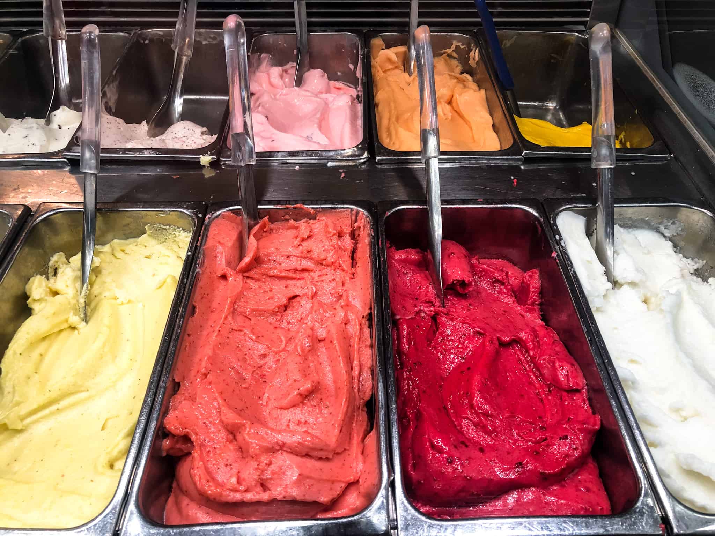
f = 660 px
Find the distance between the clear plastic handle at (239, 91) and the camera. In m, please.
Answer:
The camera is 0.458 meters from the clear plastic handle at (239, 91).
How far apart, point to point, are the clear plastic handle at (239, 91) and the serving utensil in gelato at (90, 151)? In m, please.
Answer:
Approximately 0.121 meters.
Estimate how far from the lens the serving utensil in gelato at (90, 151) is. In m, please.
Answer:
Looks like 0.480 meters.
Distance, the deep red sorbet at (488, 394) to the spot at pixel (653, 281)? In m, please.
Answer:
Roughly 0.176 meters.
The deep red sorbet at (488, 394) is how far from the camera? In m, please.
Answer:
Its depth is about 0.449 meters.
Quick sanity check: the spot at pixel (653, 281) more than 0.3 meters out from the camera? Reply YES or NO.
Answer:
YES
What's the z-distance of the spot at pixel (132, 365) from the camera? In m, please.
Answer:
Roughly 0.472 meters.
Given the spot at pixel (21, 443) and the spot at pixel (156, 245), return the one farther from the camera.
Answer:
The spot at pixel (156, 245) sits farther back.
